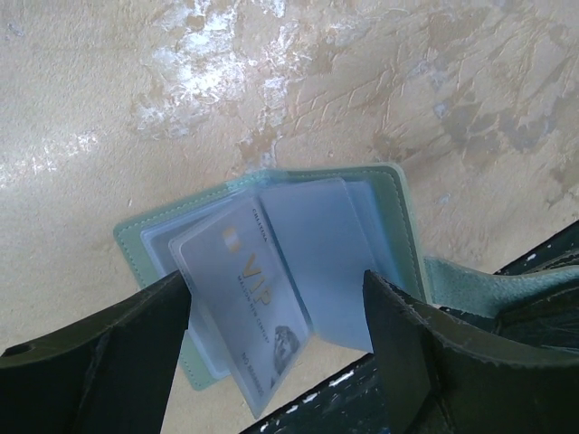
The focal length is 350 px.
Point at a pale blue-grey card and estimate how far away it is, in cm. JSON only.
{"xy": [253, 289], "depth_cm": 16.6}
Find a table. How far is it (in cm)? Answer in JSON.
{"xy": [362, 73], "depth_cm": 18.5}
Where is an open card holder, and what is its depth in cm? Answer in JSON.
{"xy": [403, 217], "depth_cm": 13.0}
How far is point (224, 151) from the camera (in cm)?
17.5
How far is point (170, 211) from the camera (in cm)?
17.5
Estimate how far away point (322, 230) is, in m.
0.156
